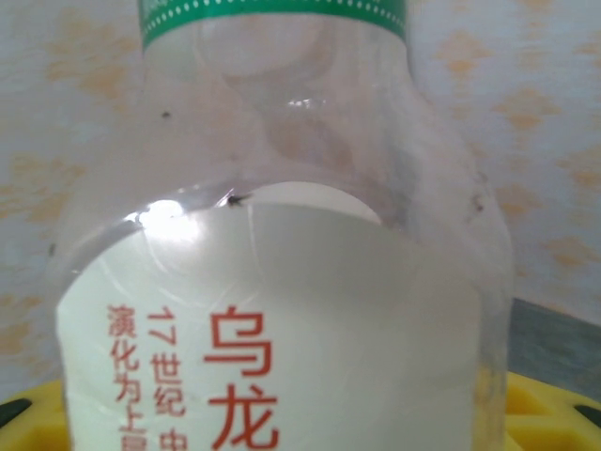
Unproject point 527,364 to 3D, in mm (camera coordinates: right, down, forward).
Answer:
(297, 177, 469)

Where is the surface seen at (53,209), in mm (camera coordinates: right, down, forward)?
(-163, -12, 247)

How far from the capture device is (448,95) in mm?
456

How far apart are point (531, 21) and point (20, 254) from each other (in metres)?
0.481

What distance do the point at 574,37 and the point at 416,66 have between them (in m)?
0.162

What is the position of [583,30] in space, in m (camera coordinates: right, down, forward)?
(0.265, -0.180, 0.338)

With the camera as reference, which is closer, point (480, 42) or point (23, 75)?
point (23, 75)

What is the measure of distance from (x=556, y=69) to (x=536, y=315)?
1.085 ft

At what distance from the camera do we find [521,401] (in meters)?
0.068

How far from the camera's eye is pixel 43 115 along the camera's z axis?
0.230 meters

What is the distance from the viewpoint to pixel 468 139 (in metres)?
0.471

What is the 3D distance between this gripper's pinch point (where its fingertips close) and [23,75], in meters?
0.240

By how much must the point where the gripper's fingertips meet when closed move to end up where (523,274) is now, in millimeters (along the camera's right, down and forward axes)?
(329, 36, 438)

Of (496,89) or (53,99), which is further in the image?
(496,89)

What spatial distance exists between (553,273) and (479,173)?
177 mm

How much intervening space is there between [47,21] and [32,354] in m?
0.222

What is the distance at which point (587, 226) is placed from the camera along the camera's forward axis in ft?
1.427

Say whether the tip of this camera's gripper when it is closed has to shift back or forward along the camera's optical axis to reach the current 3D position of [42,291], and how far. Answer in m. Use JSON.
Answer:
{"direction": "forward", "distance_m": 0.162}

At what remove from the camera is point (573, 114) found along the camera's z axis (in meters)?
0.380

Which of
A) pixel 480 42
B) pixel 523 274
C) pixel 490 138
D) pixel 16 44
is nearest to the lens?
pixel 16 44

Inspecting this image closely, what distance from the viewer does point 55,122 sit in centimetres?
23.5

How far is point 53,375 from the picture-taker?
0.902 feet

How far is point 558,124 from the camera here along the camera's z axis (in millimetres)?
394

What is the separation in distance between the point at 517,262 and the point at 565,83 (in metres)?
0.256

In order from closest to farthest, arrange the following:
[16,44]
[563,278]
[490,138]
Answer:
1. [16,44]
2. [490,138]
3. [563,278]

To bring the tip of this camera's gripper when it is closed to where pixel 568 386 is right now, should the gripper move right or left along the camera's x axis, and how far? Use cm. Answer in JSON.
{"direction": "right", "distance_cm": 32.4}

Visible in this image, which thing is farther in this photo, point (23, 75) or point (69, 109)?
point (69, 109)
